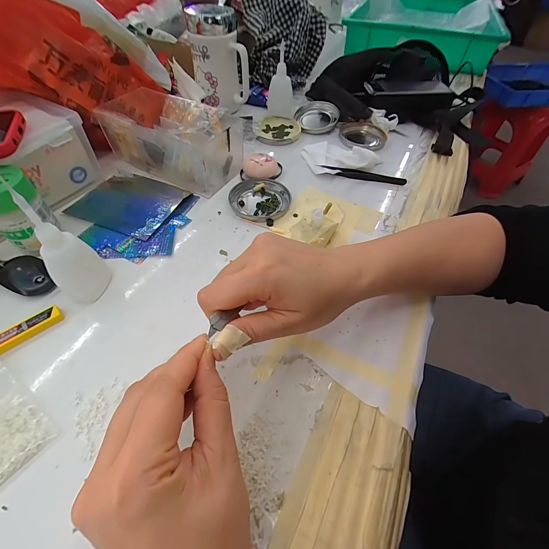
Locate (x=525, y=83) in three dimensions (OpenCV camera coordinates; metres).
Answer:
(1.299, -0.988, 1.459)

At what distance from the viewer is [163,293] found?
0.940ft

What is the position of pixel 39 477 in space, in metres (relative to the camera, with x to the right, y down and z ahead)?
(-0.160, 0.139, 0.192)

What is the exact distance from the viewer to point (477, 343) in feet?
3.885

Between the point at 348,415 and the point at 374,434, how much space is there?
0.021 meters

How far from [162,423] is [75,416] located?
140 millimetres

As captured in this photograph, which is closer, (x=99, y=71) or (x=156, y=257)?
(x=156, y=257)

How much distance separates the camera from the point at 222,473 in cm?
13.6

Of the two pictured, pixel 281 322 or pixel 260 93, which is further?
pixel 260 93

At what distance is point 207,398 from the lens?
0.153 metres

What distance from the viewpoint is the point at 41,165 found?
0.316 meters

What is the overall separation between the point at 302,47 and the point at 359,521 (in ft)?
2.367

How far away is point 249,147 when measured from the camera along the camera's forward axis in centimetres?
44.8

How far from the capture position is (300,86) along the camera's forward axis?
1.886ft

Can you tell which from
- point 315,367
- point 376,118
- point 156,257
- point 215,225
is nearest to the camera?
point 315,367

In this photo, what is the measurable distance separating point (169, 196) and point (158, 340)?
19.9 centimetres

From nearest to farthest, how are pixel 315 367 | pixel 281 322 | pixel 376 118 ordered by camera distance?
pixel 281 322
pixel 315 367
pixel 376 118

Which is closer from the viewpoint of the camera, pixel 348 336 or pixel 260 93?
pixel 348 336

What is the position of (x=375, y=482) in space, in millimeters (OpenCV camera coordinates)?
(69, 142, 192)

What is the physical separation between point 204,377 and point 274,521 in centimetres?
11.4

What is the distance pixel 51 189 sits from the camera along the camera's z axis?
13.32 inches

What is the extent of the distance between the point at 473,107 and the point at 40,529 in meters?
0.754

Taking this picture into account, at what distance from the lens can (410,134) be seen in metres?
0.504
